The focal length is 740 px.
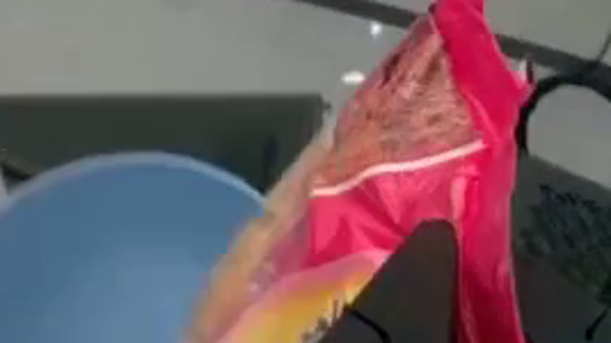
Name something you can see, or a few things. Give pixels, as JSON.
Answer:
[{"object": "packet", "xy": [408, 172]}]

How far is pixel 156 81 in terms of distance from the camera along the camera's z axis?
1.643 meters

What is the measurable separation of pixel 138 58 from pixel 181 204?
140.2 cm

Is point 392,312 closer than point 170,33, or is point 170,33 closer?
point 392,312

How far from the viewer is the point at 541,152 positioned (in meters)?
1.508

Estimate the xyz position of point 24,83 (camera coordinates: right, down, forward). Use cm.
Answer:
(-59.7, -19.1, 163.7)

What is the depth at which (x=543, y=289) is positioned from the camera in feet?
0.258

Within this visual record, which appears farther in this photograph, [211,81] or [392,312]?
[211,81]

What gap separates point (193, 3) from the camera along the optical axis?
5.916 ft

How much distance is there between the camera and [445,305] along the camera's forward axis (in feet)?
0.252

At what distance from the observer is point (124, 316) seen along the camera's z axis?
0.358 metres

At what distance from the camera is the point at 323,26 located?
175.3cm

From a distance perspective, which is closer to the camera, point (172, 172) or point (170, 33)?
point (172, 172)

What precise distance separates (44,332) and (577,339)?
0.319 meters

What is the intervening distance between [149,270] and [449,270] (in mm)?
292

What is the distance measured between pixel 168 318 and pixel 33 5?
161.6cm

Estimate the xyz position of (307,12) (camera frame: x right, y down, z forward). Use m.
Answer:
(0.009, -0.385, 1.782)

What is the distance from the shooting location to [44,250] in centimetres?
34.3
